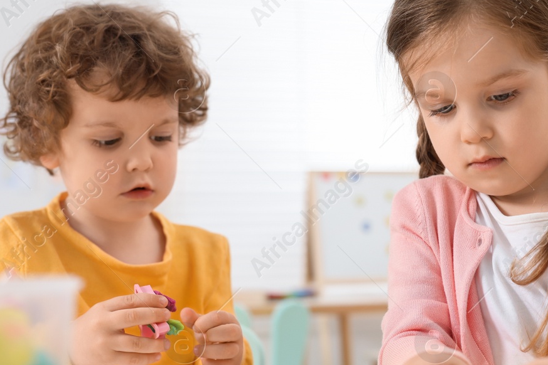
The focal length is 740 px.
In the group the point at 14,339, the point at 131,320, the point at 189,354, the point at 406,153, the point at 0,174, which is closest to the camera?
the point at 14,339

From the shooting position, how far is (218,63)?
10.9 ft

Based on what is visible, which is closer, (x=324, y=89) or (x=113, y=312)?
(x=113, y=312)

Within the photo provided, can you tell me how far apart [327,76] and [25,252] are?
243 centimetres

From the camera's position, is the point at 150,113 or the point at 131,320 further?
the point at 150,113

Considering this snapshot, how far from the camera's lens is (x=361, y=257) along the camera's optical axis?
126 inches

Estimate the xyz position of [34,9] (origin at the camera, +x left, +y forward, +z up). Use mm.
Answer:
(977, 3100, 707)

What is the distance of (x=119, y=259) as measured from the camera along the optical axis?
48.9 inches

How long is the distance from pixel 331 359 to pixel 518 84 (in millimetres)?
2429

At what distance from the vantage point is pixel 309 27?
3.42 meters

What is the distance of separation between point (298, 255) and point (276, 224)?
0.17 meters

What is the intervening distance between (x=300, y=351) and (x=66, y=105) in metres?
0.76

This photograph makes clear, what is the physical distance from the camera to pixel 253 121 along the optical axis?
3.34 m

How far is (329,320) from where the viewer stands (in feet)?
10.7

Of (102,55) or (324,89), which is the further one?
(324,89)

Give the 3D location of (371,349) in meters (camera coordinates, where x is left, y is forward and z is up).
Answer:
(-0.45, 3.35, -0.77)

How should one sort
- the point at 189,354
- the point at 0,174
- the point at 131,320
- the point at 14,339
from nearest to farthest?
1. the point at 14,339
2. the point at 131,320
3. the point at 189,354
4. the point at 0,174

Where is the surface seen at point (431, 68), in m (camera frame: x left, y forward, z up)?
(-0.20, 0.94, 0.15)

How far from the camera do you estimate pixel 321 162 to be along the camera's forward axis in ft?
11.1

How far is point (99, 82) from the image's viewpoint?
1212 millimetres

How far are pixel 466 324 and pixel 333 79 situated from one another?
257cm

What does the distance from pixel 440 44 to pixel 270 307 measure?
6.68 ft

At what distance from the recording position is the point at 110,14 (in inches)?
53.2
